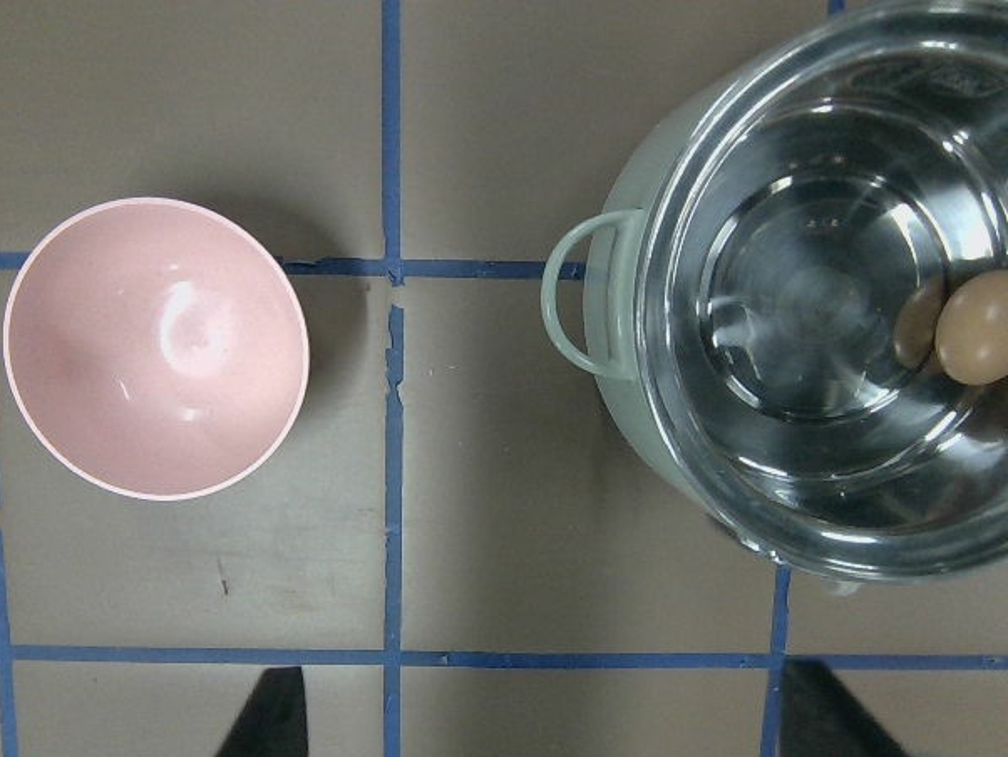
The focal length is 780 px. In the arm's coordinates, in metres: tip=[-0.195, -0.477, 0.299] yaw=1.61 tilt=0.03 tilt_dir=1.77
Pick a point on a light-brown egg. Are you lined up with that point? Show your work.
Light-brown egg: pixel (972, 325)
Going straight down, the gripper lands at: (488, 448)
Offset right in the picture ~ 0.240 m
Offset up in the picture ~ 0.066 m
Picture right, in the arm's axes = (cos(yaw), sin(yaw)) = (cos(1.61), sin(1.61)) = (-0.039, 0.999)
Picture up, in the arm's axes = (-sin(yaw), cos(yaw)) = (-0.999, -0.039)
Move = offset right * picture right + offset up * picture up = 0.240 * (-0.039, 0.999) + 0.066 * (-0.999, -0.039) = (-0.075, 0.237) m
New position = tip + move = (-0.195, -0.477) + (-0.075, 0.237) = (-0.270, -0.240) m
Distance to move = sqrt((-0.075)**2 + 0.237**2) = 0.249 m
Lined up (within 0.02 m)? 0.249 >= 0.02, so no
